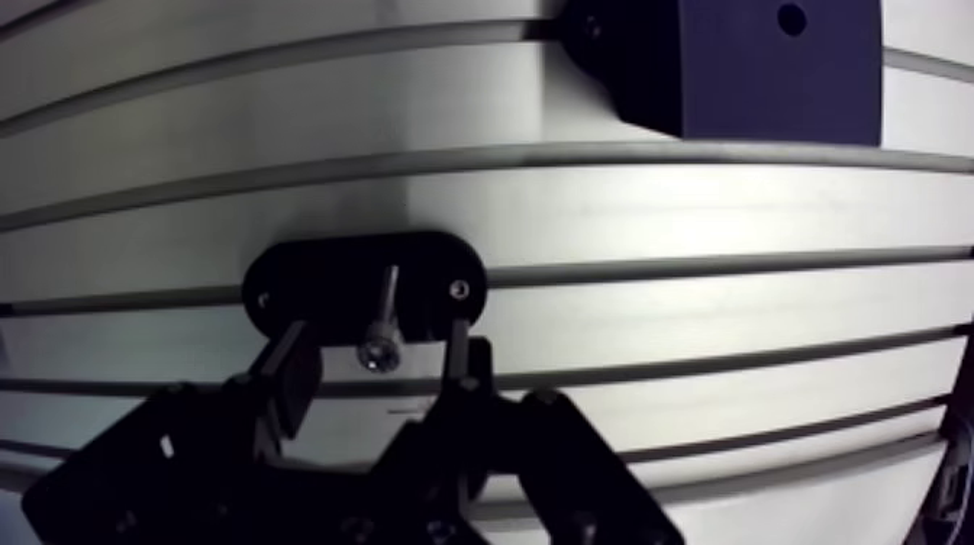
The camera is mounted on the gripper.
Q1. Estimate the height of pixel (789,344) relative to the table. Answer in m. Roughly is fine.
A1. 0.00

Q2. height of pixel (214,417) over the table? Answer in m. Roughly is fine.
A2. 0.12

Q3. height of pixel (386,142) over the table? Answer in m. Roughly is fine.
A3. 0.00

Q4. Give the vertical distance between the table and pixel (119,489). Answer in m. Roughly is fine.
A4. 0.15

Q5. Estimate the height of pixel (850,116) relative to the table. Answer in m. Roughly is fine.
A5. 0.07

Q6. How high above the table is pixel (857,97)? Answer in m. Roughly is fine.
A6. 0.07

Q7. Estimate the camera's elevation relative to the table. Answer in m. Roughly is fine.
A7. 0.22

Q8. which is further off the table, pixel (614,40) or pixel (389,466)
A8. pixel (389,466)

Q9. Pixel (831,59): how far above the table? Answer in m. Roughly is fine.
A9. 0.07

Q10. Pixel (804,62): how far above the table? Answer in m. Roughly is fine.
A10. 0.07

